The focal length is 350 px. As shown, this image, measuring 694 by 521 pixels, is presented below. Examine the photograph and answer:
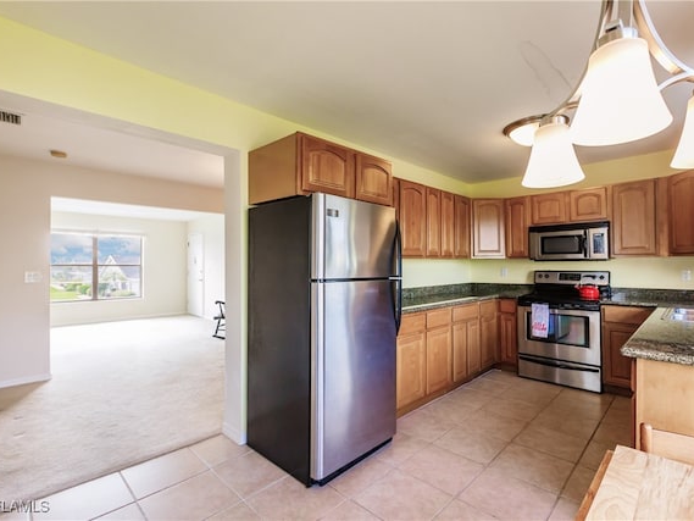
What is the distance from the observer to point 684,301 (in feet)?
11.1

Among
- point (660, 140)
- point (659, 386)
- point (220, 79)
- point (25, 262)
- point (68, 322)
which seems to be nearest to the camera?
point (659, 386)

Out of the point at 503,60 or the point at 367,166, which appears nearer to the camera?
the point at 503,60

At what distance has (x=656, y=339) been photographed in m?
1.56

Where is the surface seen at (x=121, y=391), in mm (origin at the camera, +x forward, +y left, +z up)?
(3689, 2344, -1360)

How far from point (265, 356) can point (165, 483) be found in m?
0.90

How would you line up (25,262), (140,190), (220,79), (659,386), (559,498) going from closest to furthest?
(659,386), (559,498), (220,79), (25,262), (140,190)

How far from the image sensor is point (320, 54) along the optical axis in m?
1.98

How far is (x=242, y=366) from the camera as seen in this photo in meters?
2.60

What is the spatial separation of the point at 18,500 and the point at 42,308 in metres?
2.85

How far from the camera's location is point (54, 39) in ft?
6.16

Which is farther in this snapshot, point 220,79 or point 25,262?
point 25,262

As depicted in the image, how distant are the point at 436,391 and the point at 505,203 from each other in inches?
101

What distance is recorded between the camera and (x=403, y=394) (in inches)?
116

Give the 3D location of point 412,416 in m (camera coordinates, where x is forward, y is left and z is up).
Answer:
(3.01, -0.58, -1.36)

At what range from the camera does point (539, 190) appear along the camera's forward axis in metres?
4.38

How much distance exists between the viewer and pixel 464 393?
3.52 m

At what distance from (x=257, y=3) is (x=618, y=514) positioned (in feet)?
7.23

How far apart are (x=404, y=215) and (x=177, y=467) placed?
2754 mm

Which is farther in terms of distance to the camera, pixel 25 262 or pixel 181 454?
pixel 25 262

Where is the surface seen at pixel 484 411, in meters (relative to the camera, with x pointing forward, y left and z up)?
(3.07, -1.23, -1.35)

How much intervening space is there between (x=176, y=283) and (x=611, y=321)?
894 cm

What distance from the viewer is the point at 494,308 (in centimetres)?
422
